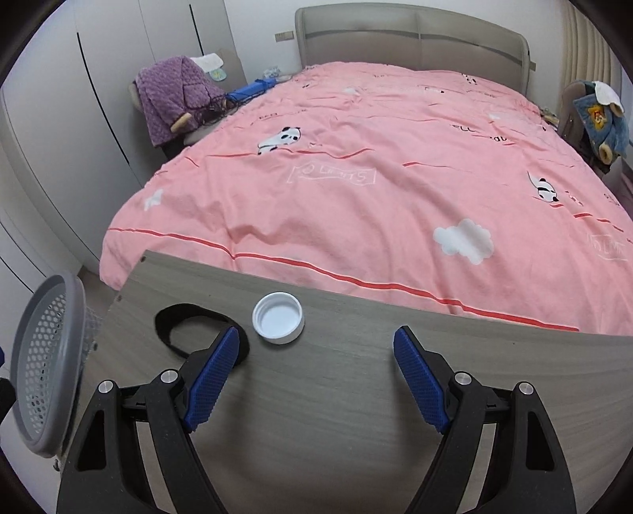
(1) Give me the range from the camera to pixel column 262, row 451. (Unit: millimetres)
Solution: Maybe 101 mm.
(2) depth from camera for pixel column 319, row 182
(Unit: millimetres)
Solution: Approximately 356 mm.
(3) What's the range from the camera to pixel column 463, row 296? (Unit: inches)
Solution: About 8.8 in from the camera.
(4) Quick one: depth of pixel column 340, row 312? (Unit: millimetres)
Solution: Around 148 mm.
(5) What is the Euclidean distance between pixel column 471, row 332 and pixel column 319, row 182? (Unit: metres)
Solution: It comes to 0.300 m.
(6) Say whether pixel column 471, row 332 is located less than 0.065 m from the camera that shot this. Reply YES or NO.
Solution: NO.
